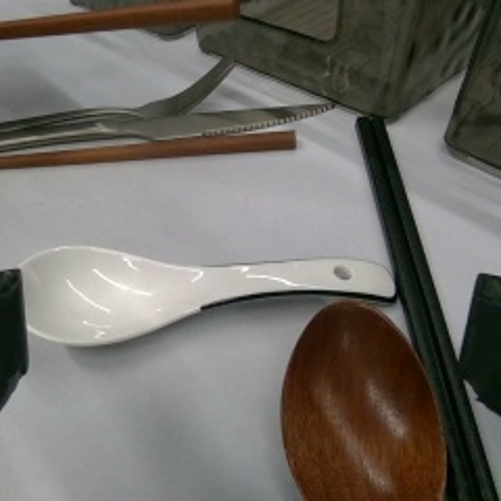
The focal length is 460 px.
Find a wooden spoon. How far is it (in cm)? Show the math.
Location: (364, 441)
Opposite edges: (282, 400), (435, 400)
Size in pixels = 435 - 282 = 153 px
True size ≈ 4.1 cm
Distance from the camera = focal length * true size / size in pixels = 460 * 4.1 / 153 = 12.3 cm
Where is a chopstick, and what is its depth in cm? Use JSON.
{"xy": [416, 299], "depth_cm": 15.2}
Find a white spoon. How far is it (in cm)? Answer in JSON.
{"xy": [105, 295], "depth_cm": 16.1}
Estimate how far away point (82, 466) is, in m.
0.134
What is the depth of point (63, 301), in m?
0.158
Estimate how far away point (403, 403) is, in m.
0.124
